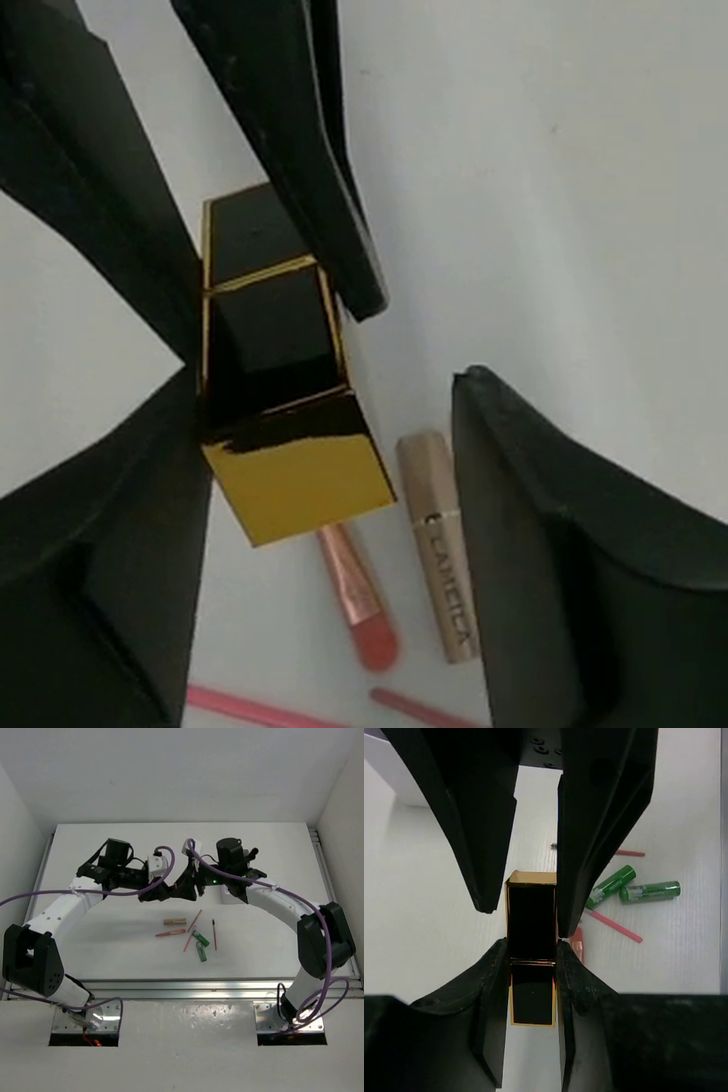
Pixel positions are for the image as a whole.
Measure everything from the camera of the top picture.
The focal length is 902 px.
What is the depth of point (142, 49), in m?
0.46
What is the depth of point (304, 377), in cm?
12.7
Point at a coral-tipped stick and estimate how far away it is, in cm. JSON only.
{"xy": [357, 594], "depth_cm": 32.4}
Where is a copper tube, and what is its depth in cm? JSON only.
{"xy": [437, 546], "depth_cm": 31.7}
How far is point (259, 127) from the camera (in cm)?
12.5
